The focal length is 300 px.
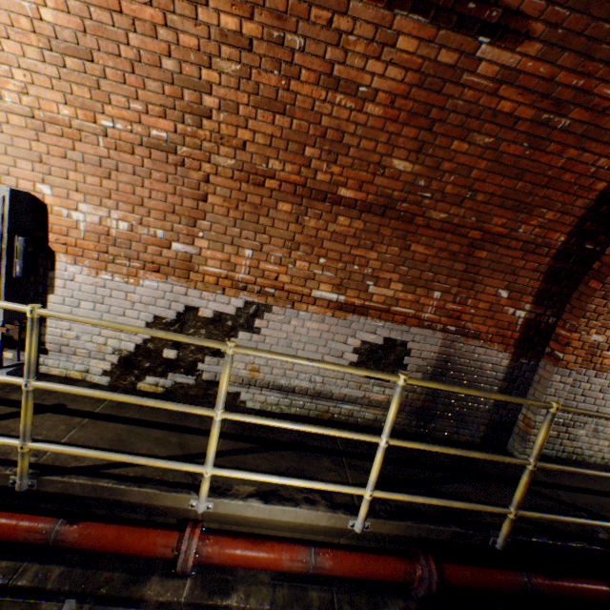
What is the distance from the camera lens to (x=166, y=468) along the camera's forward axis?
2.50 m

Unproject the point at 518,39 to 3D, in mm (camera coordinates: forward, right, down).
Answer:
(2035, 1428, -1771)

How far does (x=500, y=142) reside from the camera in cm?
265

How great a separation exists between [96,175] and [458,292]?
4017 mm

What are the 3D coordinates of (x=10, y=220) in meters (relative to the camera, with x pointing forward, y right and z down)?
(2.85, -2.75, -0.79)

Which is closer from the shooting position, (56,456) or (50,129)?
(56,456)

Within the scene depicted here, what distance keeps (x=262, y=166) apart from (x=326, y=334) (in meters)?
1.91

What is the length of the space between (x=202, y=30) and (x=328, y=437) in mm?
3829

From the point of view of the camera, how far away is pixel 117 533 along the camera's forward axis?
2.37 meters

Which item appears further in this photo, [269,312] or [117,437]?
[269,312]

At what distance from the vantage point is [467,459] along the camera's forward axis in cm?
361

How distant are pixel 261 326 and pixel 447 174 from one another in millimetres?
2438

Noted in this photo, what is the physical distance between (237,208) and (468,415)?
378cm

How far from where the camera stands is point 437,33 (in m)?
2.07

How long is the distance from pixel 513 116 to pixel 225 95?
237 cm

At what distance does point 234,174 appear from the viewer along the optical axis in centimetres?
298

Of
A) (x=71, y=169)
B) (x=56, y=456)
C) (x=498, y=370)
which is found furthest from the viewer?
(x=498, y=370)

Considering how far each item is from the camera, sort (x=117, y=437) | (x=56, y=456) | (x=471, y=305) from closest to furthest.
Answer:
1. (x=56, y=456)
2. (x=117, y=437)
3. (x=471, y=305)

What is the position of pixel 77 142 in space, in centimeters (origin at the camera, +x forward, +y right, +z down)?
(284, -212, -152)

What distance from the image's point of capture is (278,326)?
11.5ft

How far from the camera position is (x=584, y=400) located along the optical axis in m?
4.02

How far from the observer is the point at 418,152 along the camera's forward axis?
2777mm

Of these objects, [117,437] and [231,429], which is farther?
[231,429]
